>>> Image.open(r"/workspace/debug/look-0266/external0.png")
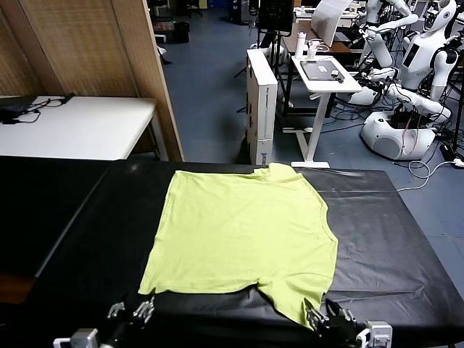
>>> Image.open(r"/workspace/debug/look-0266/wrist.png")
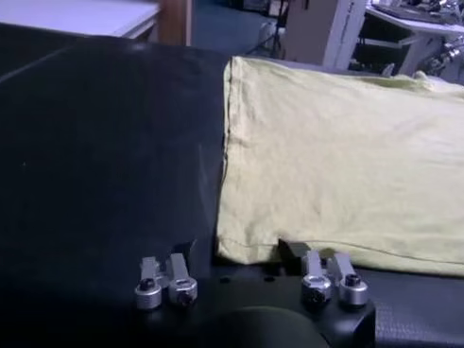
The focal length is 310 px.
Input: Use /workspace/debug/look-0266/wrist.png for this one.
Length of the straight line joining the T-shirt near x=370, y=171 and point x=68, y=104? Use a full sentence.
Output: The 3D distance between the T-shirt near x=370, y=171 and point x=68, y=104 comes to 37.9 centimetres.
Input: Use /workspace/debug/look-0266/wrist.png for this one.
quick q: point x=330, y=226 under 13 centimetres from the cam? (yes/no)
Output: no
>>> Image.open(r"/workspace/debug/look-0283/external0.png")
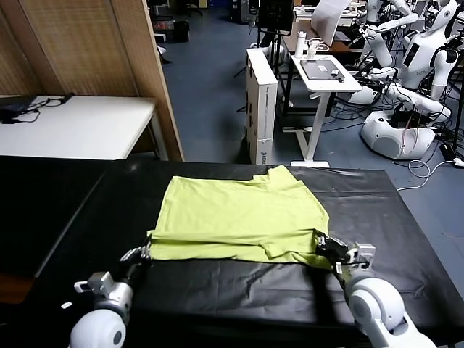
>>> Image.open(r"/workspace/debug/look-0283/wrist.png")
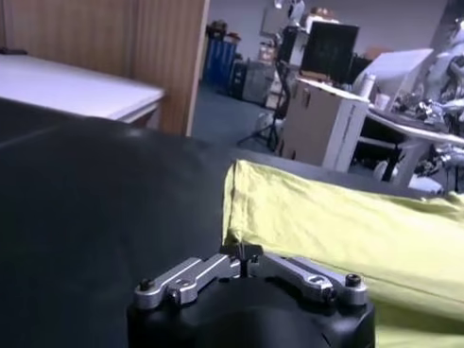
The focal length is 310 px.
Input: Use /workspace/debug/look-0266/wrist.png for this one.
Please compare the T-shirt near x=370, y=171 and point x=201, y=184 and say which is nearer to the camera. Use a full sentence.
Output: When the T-shirt near x=370, y=171 and point x=201, y=184 are compared by distance to the camera, the closer is point x=201, y=184.
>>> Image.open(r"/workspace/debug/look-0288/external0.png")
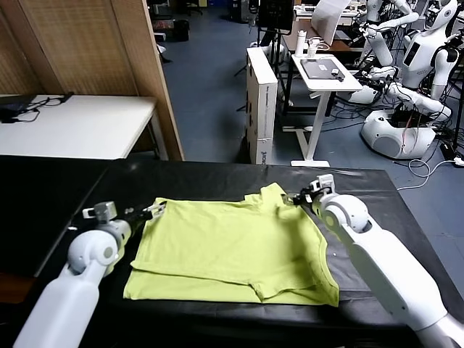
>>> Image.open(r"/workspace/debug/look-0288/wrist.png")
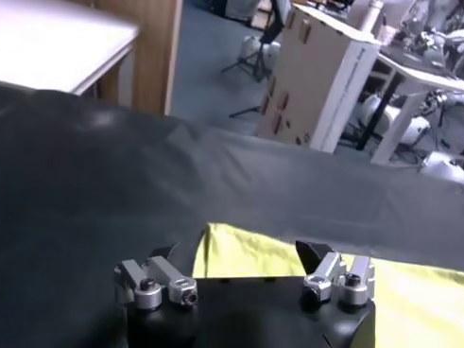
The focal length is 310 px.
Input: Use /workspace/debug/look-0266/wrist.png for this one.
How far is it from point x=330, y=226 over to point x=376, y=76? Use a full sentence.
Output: The segment joining point x=330, y=226 and point x=376, y=76 has a length of 49.1 centimetres.
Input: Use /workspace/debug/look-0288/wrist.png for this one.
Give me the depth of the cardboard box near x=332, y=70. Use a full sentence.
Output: From where the picture was taken, the cardboard box near x=332, y=70 is about 107.4 centimetres away.
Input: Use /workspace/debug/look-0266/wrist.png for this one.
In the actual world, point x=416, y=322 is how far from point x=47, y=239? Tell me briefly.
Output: Straight-line distance, point x=416, y=322 to point x=47, y=239: 26.2 centimetres.
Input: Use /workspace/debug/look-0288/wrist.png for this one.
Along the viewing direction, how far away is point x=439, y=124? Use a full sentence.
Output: From where the picture was taken, point x=439, y=124 is about 347.0 centimetres away.
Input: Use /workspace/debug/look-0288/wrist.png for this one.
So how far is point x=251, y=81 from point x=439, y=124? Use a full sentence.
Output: distance from point x=251, y=81 to point x=439, y=124 is roughly 218.0 centimetres
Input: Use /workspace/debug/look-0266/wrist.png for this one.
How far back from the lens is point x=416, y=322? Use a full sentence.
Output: The distance from the camera to point x=416, y=322 is 20.4 centimetres.
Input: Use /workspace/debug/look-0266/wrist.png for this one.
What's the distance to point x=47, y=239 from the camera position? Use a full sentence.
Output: The estimated depth of point x=47, y=239 from the camera is 22.3 centimetres.
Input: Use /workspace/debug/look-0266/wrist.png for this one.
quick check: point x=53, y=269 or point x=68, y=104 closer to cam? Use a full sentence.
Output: From the camera's viewpoint, the closer of point x=53, y=269 and point x=68, y=104 is point x=53, y=269.
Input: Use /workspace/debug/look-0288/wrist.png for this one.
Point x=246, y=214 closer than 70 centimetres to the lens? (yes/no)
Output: yes
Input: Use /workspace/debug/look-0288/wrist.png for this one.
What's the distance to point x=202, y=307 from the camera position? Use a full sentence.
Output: The distance between the camera and point x=202, y=307 comes out to 15.3 centimetres.
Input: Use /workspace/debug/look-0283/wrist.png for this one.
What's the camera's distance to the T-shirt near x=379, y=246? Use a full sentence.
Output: The distance between the camera and the T-shirt near x=379, y=246 comes out to 35.9 centimetres.
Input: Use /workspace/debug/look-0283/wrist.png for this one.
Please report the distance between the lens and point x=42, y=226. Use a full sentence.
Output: In camera coordinates, point x=42, y=226 has a depth of 27.2 centimetres.
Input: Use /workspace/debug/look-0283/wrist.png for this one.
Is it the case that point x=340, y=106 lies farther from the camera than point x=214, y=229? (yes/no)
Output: yes
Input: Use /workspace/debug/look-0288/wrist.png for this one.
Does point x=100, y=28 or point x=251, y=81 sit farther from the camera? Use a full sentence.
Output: Of point x=100, y=28 and point x=251, y=81, the one sitting further away is point x=251, y=81.
